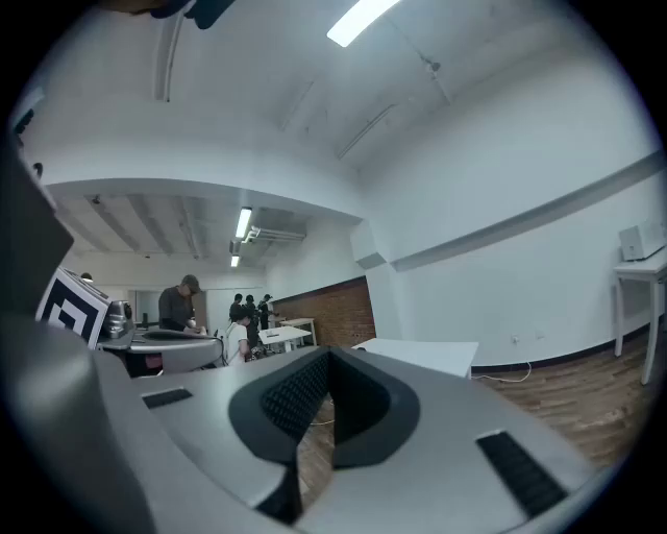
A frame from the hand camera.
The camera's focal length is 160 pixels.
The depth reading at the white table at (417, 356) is 0.72 metres.
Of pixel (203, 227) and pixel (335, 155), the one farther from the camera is pixel (203, 227).
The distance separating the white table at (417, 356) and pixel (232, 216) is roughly 3.65 metres.
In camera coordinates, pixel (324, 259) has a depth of 2.87 metres.
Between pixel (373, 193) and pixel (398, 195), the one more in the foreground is pixel (398, 195).
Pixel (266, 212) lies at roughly 2.87 metres from the camera.
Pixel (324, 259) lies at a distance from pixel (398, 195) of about 1.65 metres.
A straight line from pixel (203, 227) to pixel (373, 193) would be 3.72 metres long.
